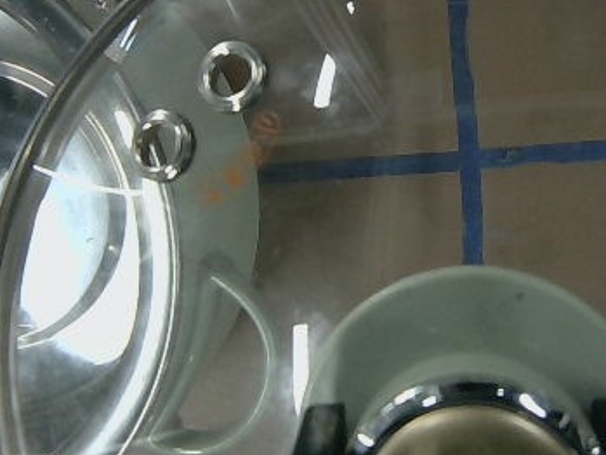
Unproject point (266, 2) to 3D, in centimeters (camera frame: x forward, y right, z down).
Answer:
(22.3, -1.0, -6.3)

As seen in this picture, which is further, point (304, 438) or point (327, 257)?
point (327, 257)

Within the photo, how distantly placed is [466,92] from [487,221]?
0.065 m

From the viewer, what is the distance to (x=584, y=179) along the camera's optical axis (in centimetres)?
37.9

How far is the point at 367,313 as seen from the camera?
163 mm

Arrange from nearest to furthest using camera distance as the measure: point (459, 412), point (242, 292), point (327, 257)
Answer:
point (459, 412)
point (242, 292)
point (327, 257)

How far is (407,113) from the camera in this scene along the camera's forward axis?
38.1cm

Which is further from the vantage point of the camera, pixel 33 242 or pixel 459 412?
pixel 33 242

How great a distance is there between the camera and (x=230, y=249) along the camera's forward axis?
0.306 m

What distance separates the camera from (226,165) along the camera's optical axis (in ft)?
0.877

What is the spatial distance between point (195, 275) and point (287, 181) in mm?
115

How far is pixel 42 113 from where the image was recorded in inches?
8.40

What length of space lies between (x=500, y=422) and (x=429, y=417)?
1.2 centimetres

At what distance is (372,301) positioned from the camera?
0.165 m

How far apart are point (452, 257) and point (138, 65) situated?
0.731 ft

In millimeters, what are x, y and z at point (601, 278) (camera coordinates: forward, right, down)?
(388, 148, 26)

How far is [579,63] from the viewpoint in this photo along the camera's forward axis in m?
0.365

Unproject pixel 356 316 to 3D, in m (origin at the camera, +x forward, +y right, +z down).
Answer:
(0.164, 0.011, 0.018)

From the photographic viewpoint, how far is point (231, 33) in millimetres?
226

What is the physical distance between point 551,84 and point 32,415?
26.6 centimetres

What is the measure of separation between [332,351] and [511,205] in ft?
0.804

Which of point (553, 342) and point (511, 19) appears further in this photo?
point (511, 19)

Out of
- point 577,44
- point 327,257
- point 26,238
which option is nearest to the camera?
point 26,238
